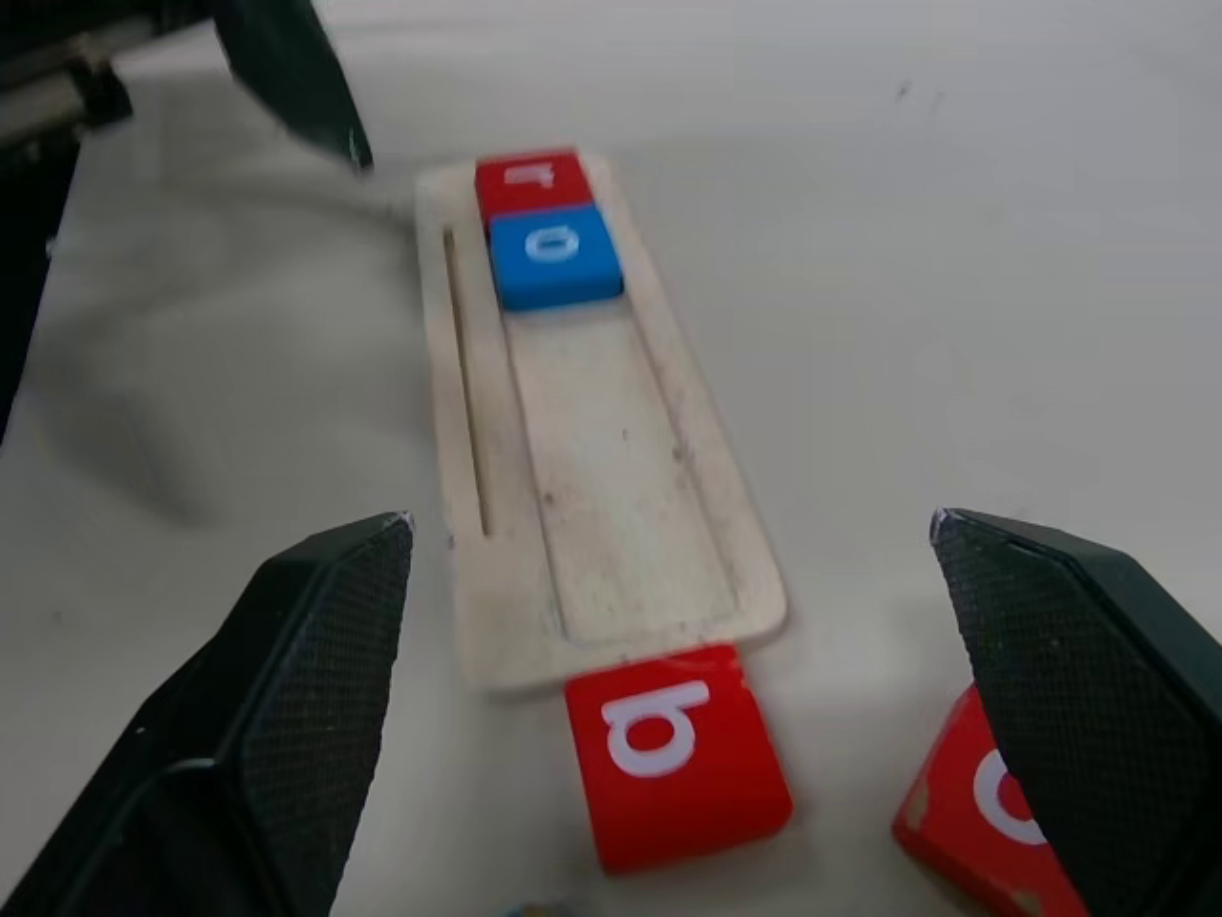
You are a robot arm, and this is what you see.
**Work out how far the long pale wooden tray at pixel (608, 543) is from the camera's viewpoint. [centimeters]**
Roughly 14.3 centimeters from the viewpoint.

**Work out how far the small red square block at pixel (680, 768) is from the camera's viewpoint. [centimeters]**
Roughly 11.4 centimeters from the viewpoint.

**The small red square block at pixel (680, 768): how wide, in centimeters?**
Around 3.0 centimeters across.

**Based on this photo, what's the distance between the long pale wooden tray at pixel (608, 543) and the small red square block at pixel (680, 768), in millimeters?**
The distance is about 44 millimeters.

